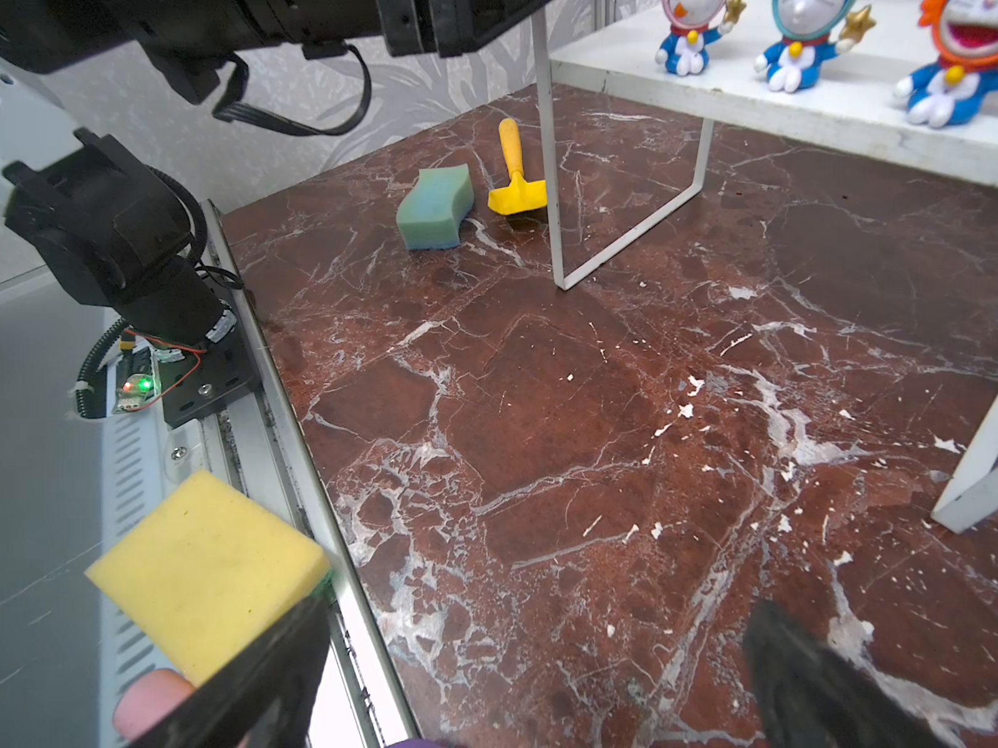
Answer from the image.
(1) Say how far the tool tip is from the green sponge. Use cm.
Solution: 40.4 cm.
